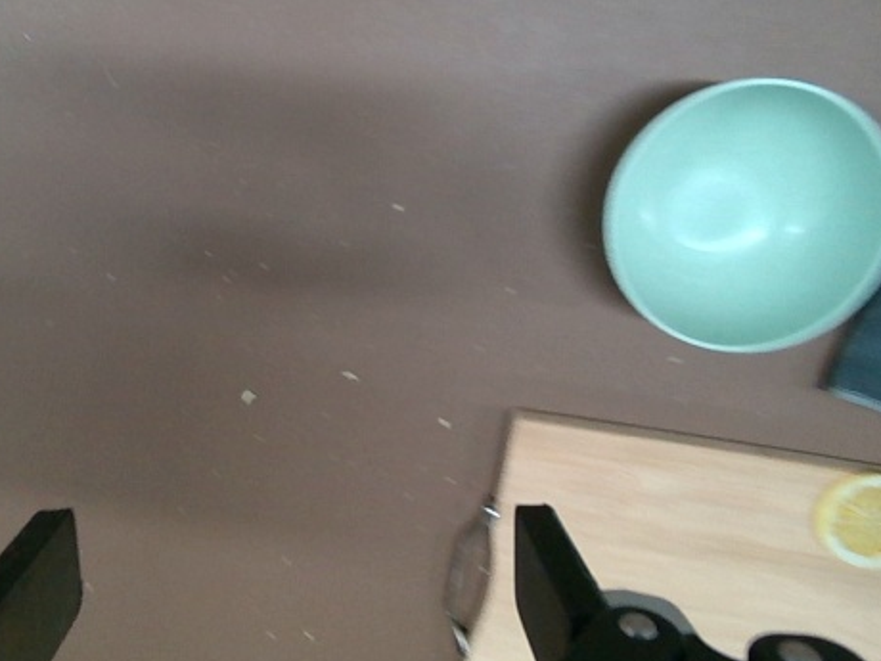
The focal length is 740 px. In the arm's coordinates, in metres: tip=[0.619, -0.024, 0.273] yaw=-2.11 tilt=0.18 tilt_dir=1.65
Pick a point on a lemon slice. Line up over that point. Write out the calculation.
Lemon slice: pixel (872, 518)
Where the gripper would land: (393, 245)
Gap right in the picture ~ 0.275 m
Gap up in the picture ~ -0.152 m
Picture right, in the arm's axes = (cos(yaw), sin(yaw)) = (cos(-2.11), sin(-2.11)) = (-0.513, -0.858)
Picture up, in the arm's axes = (-sin(yaw), cos(yaw)) = (0.858, -0.513)
Move = gap right * picture right + gap up * picture up = 0.275 * (-0.513, -0.858) + (-0.152) * (0.858, -0.513) = (-0.271, -0.158) m
New position = tip + move = (0.619, -0.024) + (-0.271, -0.158) = (0.348, -0.182) m
Length of the move = sqrt((-0.271)**2 + (-0.158)**2) = 0.314 m
Lined up already (within 0.02 m)? 0.314 >= 0.02, so no
